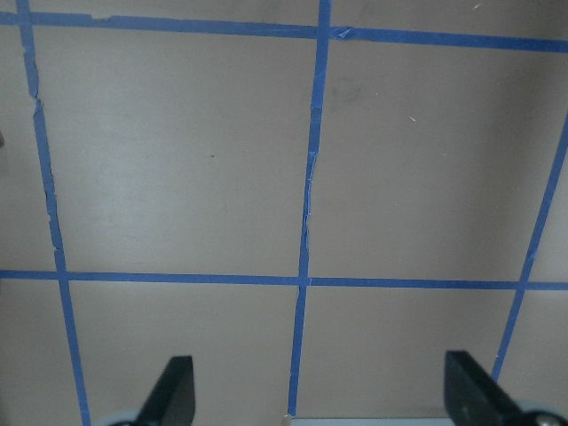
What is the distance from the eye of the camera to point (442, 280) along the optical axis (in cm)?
43.4

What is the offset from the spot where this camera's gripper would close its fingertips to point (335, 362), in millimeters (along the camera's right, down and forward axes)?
(44, 110, 307)

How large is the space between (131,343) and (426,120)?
37.8 cm

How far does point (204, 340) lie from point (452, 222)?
288mm

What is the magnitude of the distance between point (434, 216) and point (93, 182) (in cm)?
32.7

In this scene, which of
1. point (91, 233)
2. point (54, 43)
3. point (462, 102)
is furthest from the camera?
point (91, 233)

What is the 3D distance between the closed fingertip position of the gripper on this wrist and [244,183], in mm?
248

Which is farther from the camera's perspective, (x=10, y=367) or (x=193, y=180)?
(x=10, y=367)

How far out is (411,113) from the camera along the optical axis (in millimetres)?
369

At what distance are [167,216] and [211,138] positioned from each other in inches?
3.48

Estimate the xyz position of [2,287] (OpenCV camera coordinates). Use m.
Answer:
(-0.287, 0.073, 0.416)

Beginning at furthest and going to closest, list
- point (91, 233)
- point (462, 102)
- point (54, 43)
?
point (91, 233)
point (462, 102)
point (54, 43)

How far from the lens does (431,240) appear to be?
1.365 feet

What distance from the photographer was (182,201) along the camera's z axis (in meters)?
0.391

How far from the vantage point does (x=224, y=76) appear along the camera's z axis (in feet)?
1.152

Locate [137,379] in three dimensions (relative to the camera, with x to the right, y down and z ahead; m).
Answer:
(-0.168, 0.186, 0.465)

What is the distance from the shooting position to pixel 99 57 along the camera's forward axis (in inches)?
13.44

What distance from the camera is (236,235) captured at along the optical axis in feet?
1.331

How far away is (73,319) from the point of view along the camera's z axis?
434 mm

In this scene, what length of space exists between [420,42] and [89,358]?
46.1 cm

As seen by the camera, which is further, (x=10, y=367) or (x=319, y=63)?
(x=10, y=367)

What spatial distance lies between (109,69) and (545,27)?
1.213 ft

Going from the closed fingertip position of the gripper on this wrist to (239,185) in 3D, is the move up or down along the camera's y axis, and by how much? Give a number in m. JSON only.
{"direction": "up", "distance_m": 0.086}

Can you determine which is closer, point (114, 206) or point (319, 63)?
point (319, 63)

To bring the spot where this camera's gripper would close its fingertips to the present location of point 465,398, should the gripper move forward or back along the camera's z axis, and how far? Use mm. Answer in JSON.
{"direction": "back", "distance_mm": 33}

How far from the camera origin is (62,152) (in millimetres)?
368

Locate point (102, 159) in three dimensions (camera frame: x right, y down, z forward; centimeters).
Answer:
(-16.5, -5.0, 37.2)
